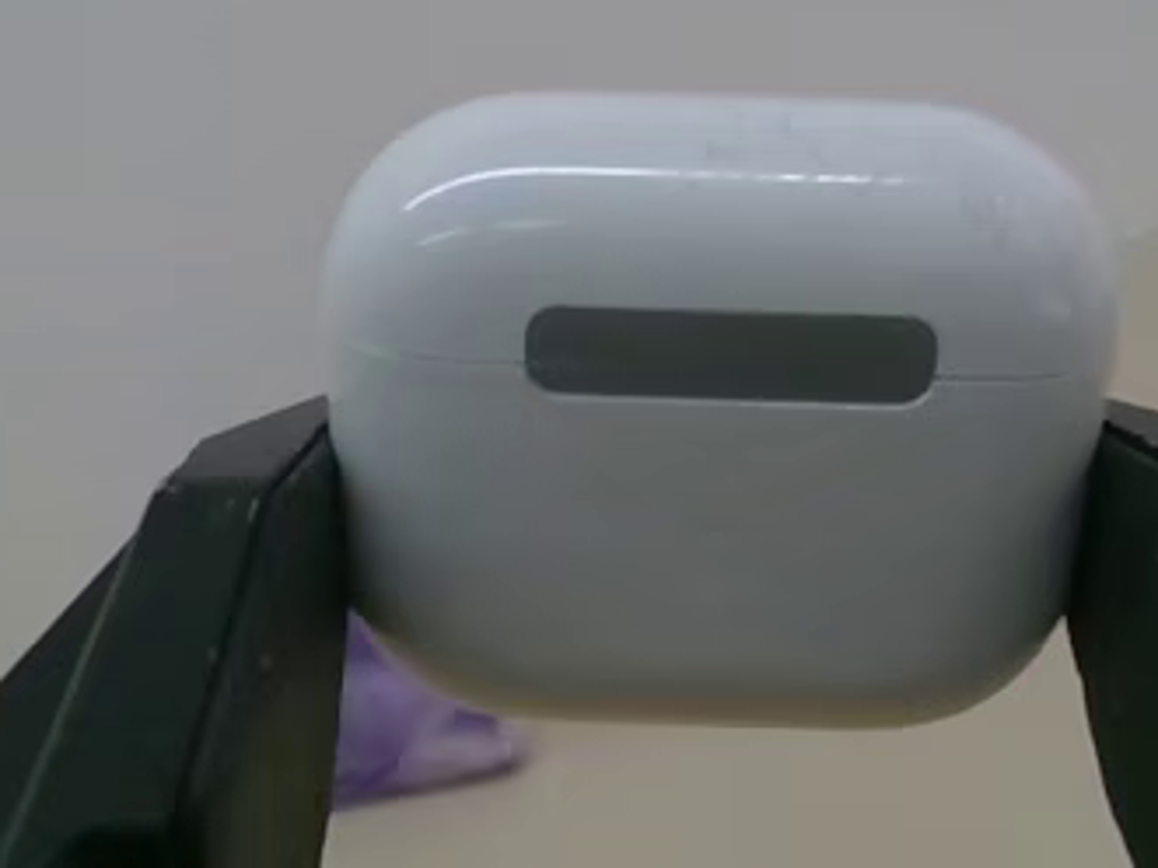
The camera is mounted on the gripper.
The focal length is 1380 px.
the closed white case near (715,404) width, estimated (millimetres):
48
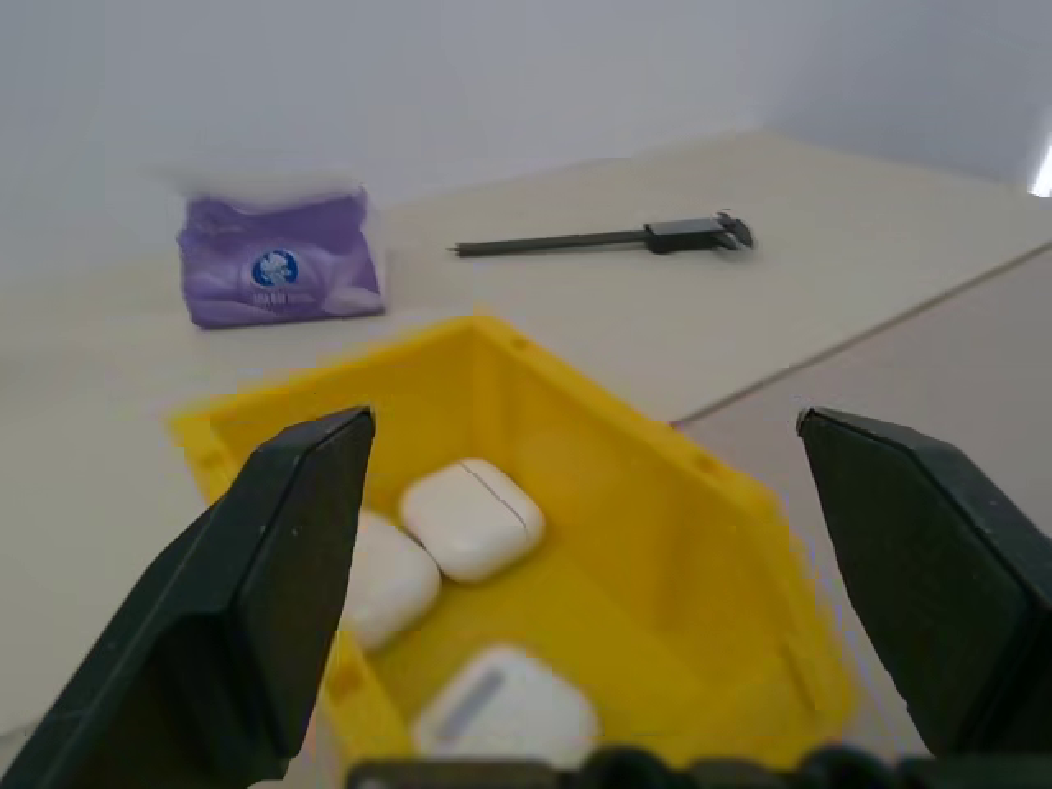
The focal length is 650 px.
the white case near (474,516) width, estimated (millimetres):
41
